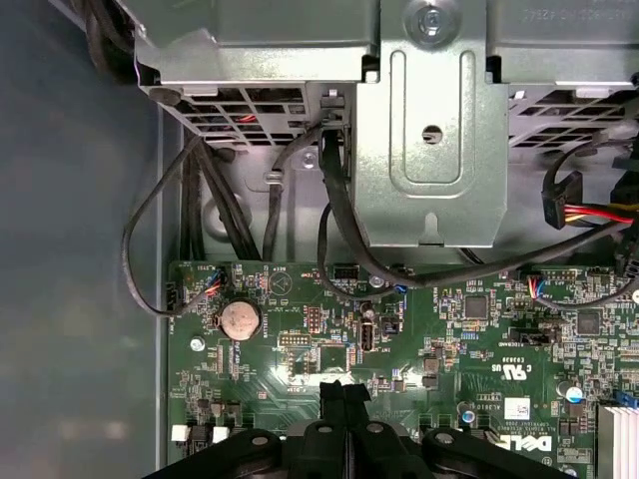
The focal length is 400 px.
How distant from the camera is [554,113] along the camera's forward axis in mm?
157

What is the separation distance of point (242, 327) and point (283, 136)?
9.9cm

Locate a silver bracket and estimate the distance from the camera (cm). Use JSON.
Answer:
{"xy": [429, 131], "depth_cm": 12.5}

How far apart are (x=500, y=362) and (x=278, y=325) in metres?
0.12

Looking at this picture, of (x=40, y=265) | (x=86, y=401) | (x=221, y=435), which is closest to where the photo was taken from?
(x=40, y=265)

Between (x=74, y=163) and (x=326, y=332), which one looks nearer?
(x=74, y=163)

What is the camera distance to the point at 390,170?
12.4cm

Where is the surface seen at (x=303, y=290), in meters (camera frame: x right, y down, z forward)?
(-0.009, 0.024, 0.208)

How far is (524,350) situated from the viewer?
0.20 metres

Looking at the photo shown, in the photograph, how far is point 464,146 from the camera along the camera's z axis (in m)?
0.12

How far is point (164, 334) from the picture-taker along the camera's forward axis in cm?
20.9

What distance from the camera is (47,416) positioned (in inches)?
4.94

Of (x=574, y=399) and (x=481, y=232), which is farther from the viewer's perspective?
(x=574, y=399)

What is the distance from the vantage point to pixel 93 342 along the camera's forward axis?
5.92 inches

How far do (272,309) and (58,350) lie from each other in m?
0.10

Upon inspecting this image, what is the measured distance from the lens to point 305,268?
0.682 ft

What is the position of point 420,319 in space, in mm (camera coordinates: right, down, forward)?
(53, 39, 206)

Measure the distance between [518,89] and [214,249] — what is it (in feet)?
0.55

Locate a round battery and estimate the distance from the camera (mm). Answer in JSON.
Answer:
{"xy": [241, 319], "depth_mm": 202}
